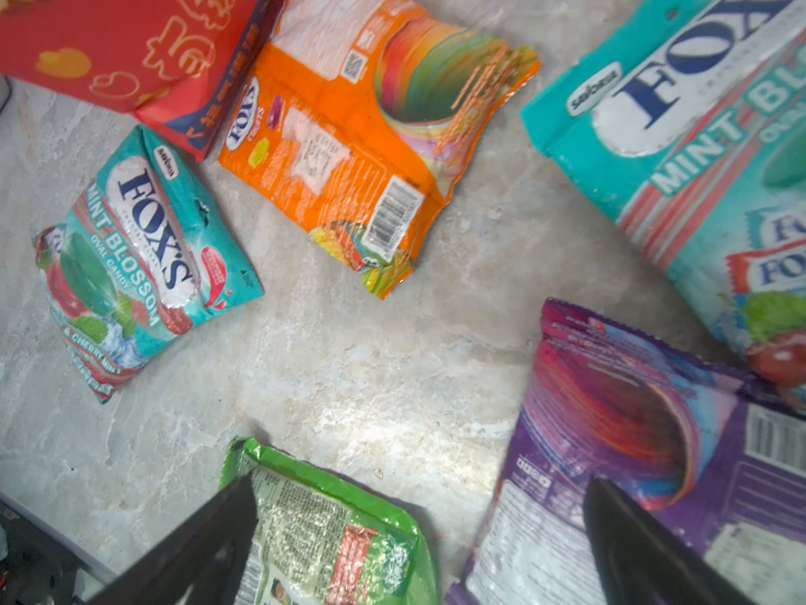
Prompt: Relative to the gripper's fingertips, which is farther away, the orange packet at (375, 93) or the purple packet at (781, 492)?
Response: The orange packet

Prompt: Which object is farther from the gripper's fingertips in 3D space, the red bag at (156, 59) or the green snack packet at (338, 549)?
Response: The red bag

